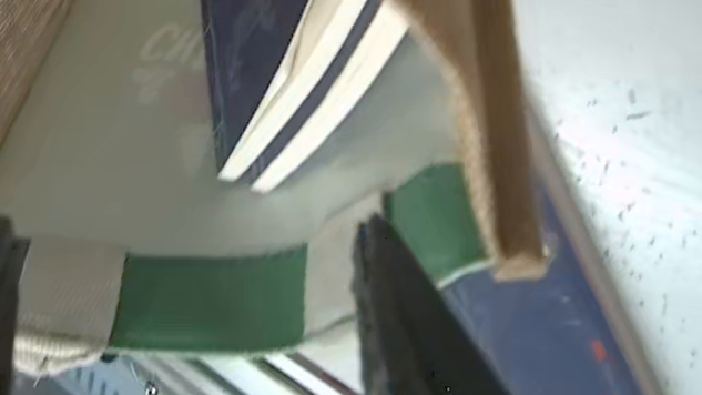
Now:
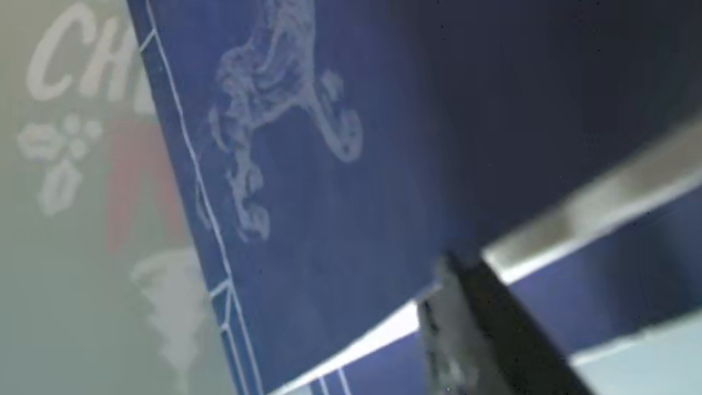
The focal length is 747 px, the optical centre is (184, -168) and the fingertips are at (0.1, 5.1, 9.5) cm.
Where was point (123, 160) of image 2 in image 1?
[181, 87]
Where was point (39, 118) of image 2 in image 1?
[143, 67]
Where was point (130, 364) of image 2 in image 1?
[167, 166]
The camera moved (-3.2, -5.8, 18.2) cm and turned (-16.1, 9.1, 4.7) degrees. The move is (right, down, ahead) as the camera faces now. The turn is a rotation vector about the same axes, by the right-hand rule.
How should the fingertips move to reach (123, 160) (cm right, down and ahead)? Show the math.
Same point in image 1: (181, 87)
Lens distortion: small
With the camera's turn undone = (181, 87) rotated by (16.1, -9.1, -4.7) degrees = (76, -127)
Disparity in y = -127 - 160 = -287 px
Pixels from centre = -127 - (-168) = 41 px
Depth = (focal length · move down - pixels from centre · move ahead) / disparity = (747 · (-5.8) - 41 · 18.2) / (-287) = (-4332.6 - 746.2) / (-287) = -5078.8 / (-287) = 17.7 cm
Right of the camera ≈ -1.4 cm
Down from the camera ≈ 7.2 cm
Offset = (right, down, depth) - fingertips = (-1.4, 7.2, 17.7) - (0.1, 5.1, 9.5) = (-1.5, 2.1, 8.2) cm
Would closing now pinch that exact spot? no
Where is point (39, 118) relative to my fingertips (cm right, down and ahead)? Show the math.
Same point in image 1: (143, 67)
Lens distortion: small
With the camera's turn undone = (143, 67) rotated by (16.1, -9.1, -4.7) degrees = (37, -141)
Disparity in y = -141 - 118 = -259 px
Pixels from centre = -141 - (-168) = 27 px
Depth = (focal length · move down - pixels from centre · move ahead) / disparity = (747 · (-5.8) - 27 · 18.2) / (-259) = (-4332.6 - 491.4) / (-259) = -4824 / (-259) = 18.6 cm
Right of the camera ≈ -3.6 cm
Down from the camera ≈ 6.6 cm
Offset = (right, down, depth) - fingertips = (-3.6, 6.6, 18.6) - (0.1, 5.1, 9.5) = (-3.7, 1.5, 9.1) cm
Would closing now pinch that exact spot? no
